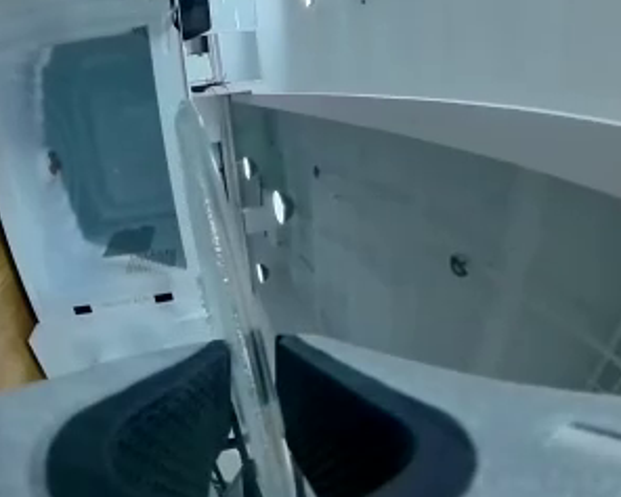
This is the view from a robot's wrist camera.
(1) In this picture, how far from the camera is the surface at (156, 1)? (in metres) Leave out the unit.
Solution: 0.202
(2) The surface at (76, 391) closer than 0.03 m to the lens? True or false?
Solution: false
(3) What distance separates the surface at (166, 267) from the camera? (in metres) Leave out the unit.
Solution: 0.354
